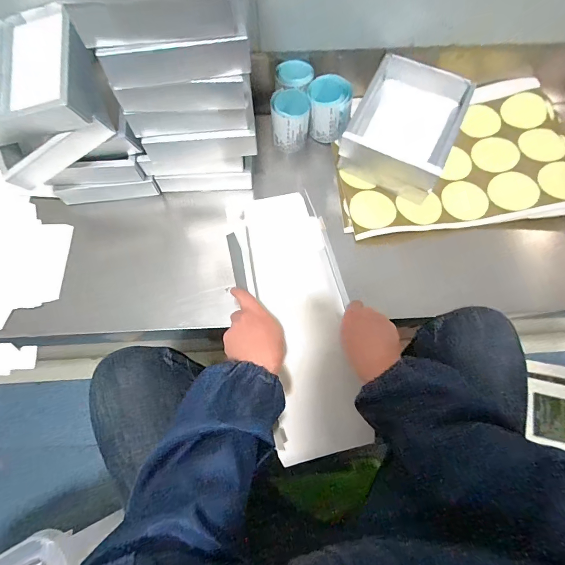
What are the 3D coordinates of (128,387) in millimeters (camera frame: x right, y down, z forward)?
(-195, 133, 434)

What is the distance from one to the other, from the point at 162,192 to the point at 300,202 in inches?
9.57

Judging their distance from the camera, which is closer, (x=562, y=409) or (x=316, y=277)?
(x=316, y=277)

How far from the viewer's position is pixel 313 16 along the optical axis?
689mm

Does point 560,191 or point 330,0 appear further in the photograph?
point 330,0

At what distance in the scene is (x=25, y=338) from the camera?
52.4cm

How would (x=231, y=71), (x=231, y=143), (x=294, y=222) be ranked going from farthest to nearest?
(x=294, y=222)
(x=231, y=143)
(x=231, y=71)

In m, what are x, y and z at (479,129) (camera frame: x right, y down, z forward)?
(0.392, -0.304, 0.681)

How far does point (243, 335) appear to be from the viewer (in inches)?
16.82

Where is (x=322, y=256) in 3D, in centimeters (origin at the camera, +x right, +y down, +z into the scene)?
(6.4, -4.3, 55.4)

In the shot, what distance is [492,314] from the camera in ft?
1.526

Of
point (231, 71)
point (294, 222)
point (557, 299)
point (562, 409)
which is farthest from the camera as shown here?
point (562, 409)

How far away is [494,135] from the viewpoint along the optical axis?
66.5 cm

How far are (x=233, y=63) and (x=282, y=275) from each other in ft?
0.962

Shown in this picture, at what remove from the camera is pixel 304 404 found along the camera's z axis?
1.644 feet

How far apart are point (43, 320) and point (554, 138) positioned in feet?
3.071

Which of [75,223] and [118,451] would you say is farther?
[75,223]

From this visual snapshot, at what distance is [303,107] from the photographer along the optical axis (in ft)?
1.930

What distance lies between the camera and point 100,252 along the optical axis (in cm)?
71.0

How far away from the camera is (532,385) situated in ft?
2.821

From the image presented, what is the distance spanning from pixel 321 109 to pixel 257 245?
259 millimetres

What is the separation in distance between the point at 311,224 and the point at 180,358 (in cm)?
30.0

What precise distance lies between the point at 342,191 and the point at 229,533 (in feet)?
1.685
